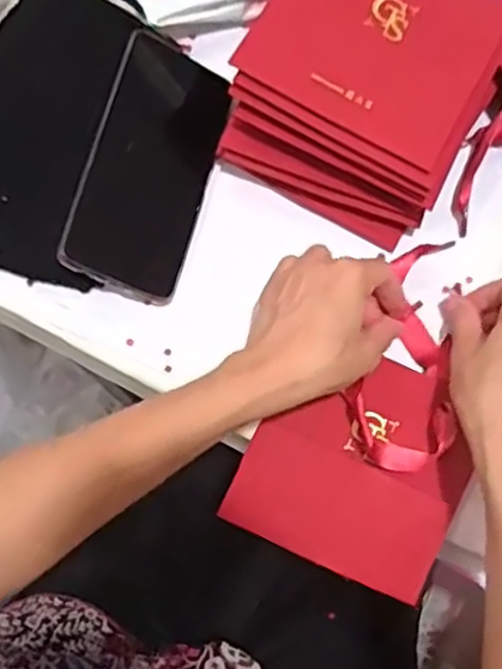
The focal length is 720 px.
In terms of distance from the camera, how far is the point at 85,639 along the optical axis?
522 mm

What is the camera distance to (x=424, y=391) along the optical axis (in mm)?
471

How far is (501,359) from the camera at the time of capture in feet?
1.332

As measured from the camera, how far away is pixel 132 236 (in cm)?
53.5

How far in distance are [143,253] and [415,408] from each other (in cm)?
23.0

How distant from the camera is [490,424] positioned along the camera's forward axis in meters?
0.393

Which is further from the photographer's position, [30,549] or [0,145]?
[0,145]

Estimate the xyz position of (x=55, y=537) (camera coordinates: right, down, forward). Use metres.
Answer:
(-0.095, 0.099, 0.351)

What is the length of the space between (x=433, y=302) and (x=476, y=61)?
15.3cm

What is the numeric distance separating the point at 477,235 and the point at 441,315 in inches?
2.64

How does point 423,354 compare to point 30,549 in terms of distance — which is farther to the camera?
point 423,354

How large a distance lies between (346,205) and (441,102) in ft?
0.290

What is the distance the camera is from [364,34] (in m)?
0.479

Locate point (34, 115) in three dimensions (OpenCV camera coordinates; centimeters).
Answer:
(-13.7, -13.7, 48.8)

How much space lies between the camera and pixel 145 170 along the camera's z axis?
0.534 m

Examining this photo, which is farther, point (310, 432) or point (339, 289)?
point (310, 432)

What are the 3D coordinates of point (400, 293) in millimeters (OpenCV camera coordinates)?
(100, -26, 481)

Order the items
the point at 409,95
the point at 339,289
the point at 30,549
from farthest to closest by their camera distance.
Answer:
the point at 409,95 → the point at 339,289 → the point at 30,549

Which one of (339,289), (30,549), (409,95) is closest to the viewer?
(30,549)

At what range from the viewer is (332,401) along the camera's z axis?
1.529ft

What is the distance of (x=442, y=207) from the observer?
51.0 centimetres

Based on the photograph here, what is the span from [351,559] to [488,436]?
130 millimetres

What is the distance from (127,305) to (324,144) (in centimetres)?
16.7
